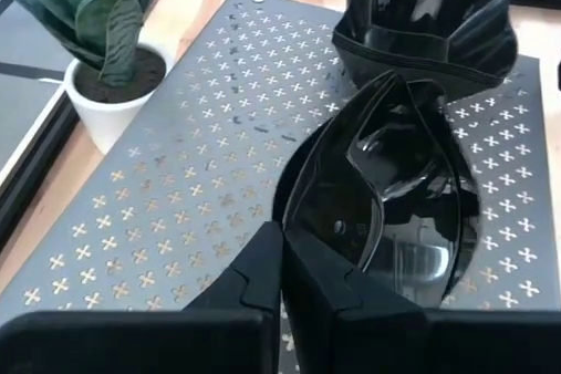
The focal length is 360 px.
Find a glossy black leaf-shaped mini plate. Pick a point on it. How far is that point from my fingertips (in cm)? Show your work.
Where the fingertips would meet: at (282, 240), depth ≈ 11.0 cm
Glossy black leaf-shaped mini plate: at (425, 27), depth ≈ 23.1 cm
Forward = object depth − fingertip depth = 23.1 − 11.0 = 12.1 cm
Right of the fingertips ≈ 10.4 cm
Down from the fingertips ≈ -11.7 cm
Distance = √(forward² + right² + down²) = √(12.1² + 10.4² + (-11.7)²) = 19.8 cm
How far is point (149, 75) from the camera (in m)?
0.314
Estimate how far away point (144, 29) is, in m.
0.456
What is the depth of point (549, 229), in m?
0.166
